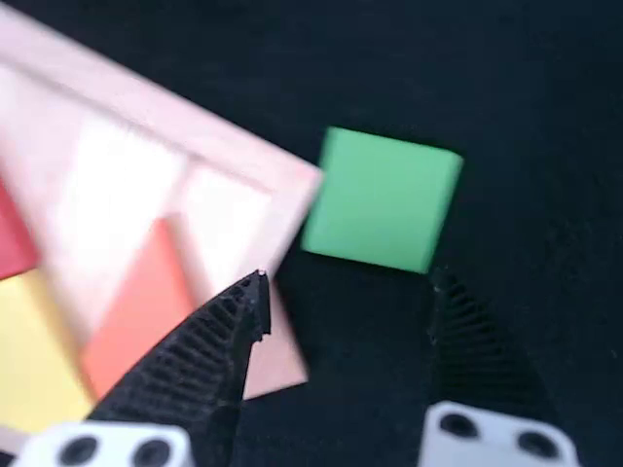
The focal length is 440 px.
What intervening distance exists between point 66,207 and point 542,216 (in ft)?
0.47

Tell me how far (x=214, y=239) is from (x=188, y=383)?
51 mm

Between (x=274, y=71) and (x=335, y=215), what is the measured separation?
0.144 feet

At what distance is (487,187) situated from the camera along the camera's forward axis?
134 mm

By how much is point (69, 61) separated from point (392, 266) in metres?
0.11

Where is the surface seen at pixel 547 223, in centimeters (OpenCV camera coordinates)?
(7.5, -0.1, 13.8)

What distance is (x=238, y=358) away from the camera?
0.10 m

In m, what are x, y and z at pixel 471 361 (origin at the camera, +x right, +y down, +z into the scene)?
(0.034, 0.028, 0.092)

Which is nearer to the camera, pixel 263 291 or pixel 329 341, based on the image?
pixel 263 291

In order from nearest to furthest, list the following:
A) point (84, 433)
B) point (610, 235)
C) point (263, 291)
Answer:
1. point (84, 433)
2. point (263, 291)
3. point (610, 235)

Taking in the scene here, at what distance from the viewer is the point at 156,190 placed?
0.13 metres

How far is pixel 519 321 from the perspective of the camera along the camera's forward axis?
0.477 ft

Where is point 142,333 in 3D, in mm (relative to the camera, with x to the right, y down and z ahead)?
(-49, 32, 133)

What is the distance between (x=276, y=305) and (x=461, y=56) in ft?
0.30

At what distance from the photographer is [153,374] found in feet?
0.29

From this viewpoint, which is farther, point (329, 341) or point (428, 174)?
point (329, 341)

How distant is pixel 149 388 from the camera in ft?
0.28

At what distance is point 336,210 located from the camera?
124mm

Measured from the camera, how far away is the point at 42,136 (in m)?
0.12

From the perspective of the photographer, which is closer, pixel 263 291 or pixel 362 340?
pixel 263 291

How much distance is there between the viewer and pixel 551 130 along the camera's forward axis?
0.13 metres

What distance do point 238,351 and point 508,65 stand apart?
0.11 meters

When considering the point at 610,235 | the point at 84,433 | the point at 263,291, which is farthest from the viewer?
the point at 610,235
